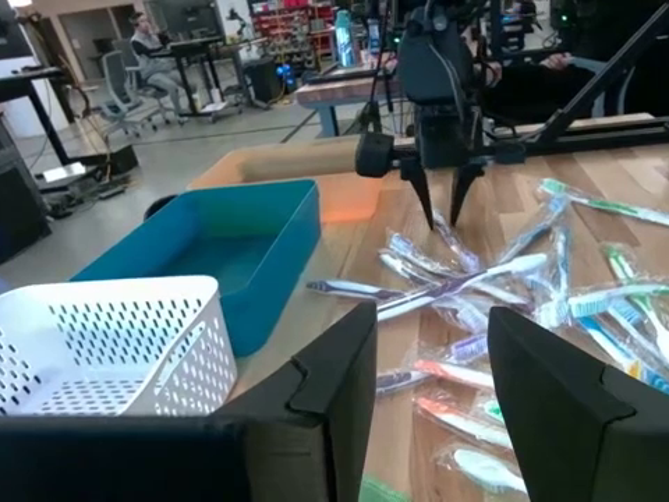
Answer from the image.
Where's the toothbrushes at (600, 307) relative to the claw, left or right?
Right, that's it.
Tell me whether the jaws would still fall short of the toothbrushes at (600, 307) once pushed 0.1 meters along their axis. (yes/no)
Yes
